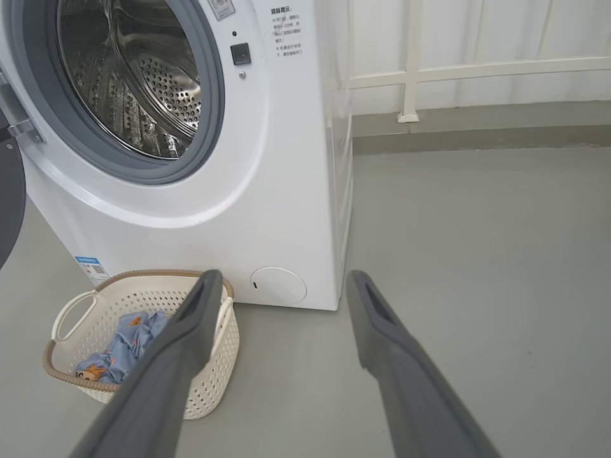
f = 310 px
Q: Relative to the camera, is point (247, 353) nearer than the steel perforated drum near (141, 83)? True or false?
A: true
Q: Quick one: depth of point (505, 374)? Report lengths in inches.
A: 19.0
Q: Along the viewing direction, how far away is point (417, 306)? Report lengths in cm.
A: 60.0
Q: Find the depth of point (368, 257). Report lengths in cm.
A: 72.4
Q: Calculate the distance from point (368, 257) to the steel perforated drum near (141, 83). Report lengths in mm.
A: 650
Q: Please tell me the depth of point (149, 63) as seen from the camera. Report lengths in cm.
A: 67.6
